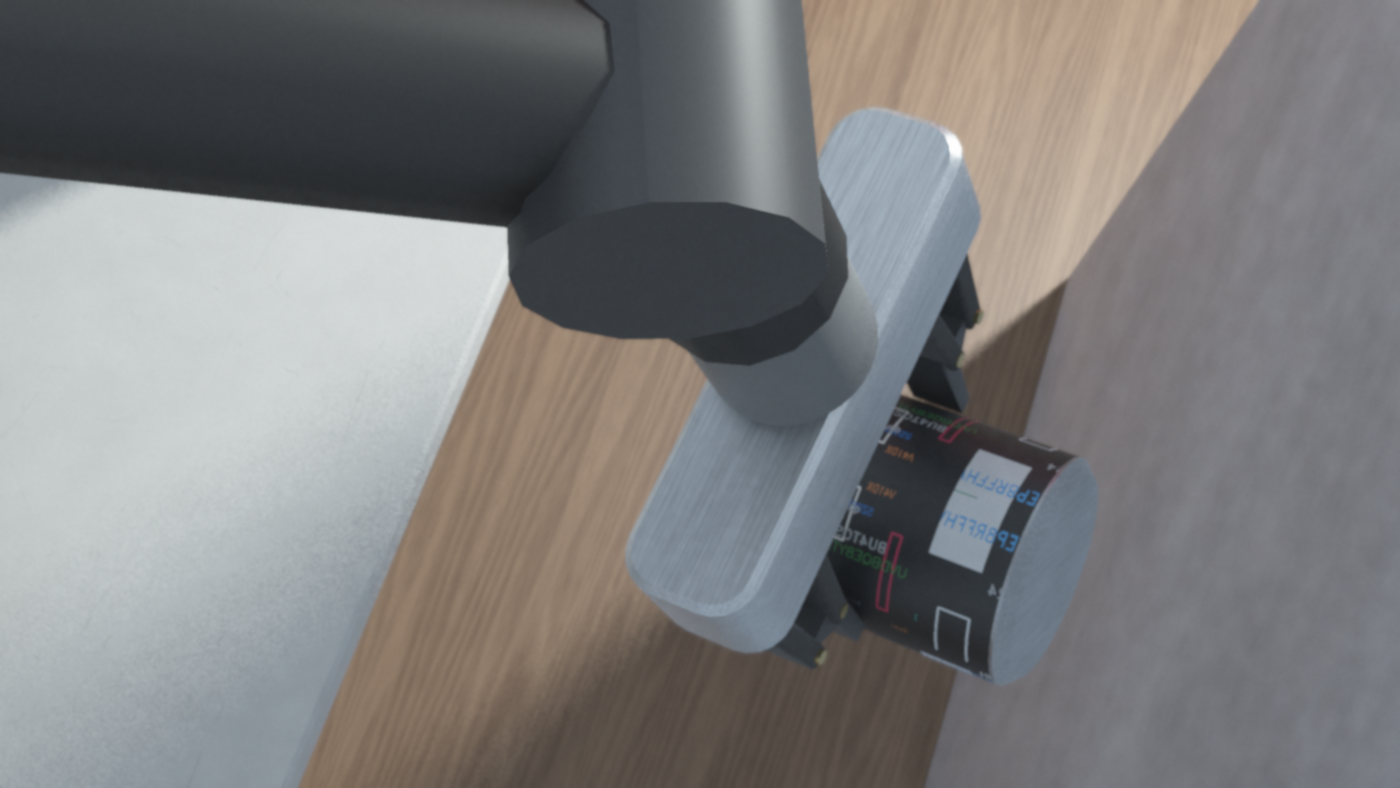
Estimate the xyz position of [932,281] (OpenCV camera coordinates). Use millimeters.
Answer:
(62, -30, 536)

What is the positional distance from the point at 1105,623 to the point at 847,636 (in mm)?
462

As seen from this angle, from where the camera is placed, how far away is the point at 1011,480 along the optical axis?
0.591 meters

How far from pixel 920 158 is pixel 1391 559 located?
0.821ft

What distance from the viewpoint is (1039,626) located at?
0.614 m

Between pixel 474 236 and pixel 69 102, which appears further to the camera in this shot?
pixel 474 236

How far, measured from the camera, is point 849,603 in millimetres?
612

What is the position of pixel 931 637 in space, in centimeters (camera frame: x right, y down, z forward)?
(6.9, 7.3, 60.1)

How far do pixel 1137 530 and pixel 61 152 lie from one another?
30.47 inches

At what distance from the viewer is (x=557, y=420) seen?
1471mm

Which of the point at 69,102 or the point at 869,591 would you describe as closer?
the point at 69,102

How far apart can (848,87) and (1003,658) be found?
107.0 centimetres

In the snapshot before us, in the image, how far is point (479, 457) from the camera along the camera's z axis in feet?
4.764

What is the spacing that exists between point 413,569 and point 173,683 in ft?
2.319

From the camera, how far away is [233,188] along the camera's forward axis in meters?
0.374

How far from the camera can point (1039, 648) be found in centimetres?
62.4

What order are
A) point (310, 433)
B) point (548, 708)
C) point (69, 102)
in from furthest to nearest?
point (548, 708) → point (310, 433) → point (69, 102)

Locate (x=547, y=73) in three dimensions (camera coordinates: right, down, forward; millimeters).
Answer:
(-29, -61, 379)

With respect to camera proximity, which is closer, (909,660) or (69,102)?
(69,102)

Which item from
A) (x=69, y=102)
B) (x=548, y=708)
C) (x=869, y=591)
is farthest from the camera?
(x=548, y=708)

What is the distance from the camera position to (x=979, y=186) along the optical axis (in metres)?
1.593

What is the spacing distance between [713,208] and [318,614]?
39.2cm

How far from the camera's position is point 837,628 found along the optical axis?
59.8 cm
